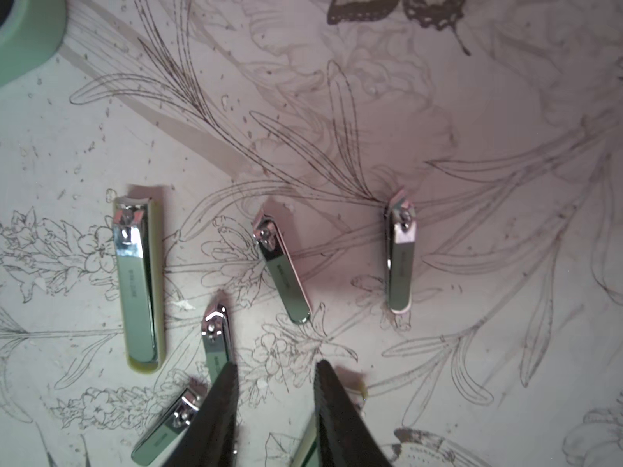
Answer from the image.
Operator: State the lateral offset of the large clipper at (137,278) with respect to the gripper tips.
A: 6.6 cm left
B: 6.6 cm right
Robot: A
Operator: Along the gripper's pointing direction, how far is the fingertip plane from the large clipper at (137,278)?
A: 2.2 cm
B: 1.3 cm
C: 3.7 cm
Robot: C
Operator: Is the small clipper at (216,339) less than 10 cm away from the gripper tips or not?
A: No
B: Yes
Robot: B
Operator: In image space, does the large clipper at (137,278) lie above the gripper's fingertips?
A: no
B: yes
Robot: B
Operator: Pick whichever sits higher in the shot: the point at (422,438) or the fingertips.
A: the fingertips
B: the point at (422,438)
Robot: A
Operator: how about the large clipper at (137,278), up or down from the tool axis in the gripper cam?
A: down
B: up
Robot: B
